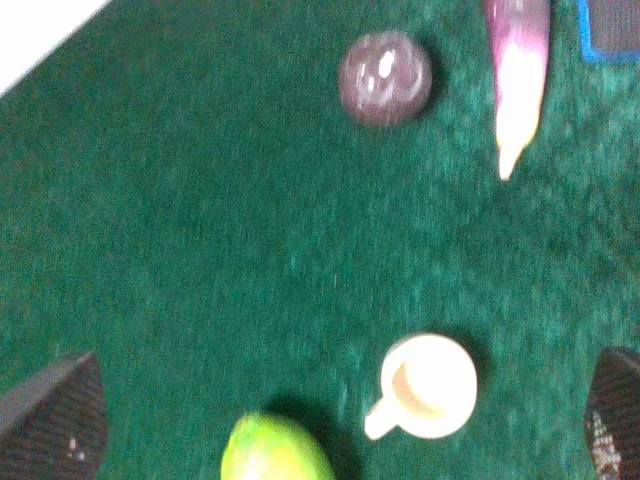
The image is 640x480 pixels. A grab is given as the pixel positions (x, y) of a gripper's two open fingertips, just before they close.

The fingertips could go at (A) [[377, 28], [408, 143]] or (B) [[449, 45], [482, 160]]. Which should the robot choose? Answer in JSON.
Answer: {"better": "A", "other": "misses"}

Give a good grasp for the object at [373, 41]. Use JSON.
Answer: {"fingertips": [[323, 72], [443, 104]]}

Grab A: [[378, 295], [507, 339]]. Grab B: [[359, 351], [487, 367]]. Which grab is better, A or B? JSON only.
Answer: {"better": "B", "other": "slips"}

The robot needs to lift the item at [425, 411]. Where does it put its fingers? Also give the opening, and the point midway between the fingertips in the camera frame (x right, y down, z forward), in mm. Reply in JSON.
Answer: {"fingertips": [[362, 374], [478, 406]], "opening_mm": 76, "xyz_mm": [60, 93, 387]}

